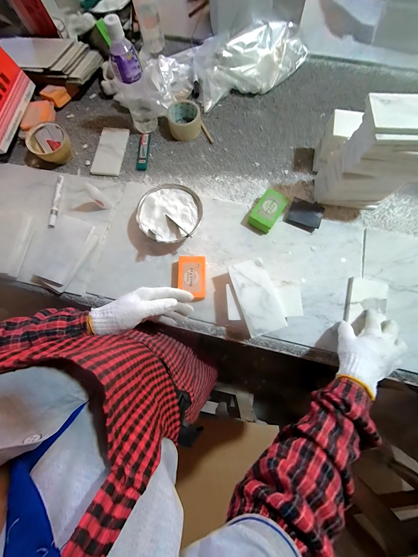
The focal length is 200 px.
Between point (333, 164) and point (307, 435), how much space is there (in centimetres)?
51.3

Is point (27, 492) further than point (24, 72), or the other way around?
point (24, 72)

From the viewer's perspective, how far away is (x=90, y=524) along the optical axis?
0.417 feet

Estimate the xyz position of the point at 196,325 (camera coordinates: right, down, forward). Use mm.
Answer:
(-27, 106, 444)

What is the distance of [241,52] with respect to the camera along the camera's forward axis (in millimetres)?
556

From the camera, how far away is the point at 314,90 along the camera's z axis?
23.24 inches

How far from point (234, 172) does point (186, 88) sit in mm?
325

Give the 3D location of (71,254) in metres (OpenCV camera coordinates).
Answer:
(-0.303, -0.054, 0.434)

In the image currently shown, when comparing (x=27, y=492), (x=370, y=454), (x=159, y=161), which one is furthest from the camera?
(x=370, y=454)

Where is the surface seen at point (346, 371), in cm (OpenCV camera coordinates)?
(22.7, 15.4, 32.6)

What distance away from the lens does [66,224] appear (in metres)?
0.47

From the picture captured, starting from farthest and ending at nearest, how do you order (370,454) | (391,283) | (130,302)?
(370,454), (391,283), (130,302)

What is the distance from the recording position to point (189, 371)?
0.46 metres

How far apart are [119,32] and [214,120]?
0.27 meters

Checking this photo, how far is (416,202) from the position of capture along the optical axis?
1.656 ft

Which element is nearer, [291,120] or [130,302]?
[130,302]

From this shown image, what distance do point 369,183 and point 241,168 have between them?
0.29 metres

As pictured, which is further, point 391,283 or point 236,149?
point 236,149

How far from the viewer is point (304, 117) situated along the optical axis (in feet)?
1.88

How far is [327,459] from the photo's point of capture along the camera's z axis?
0.815 feet

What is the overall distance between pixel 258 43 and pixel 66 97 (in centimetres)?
58.2

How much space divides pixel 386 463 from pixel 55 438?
158.7 cm

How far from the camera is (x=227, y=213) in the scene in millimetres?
492
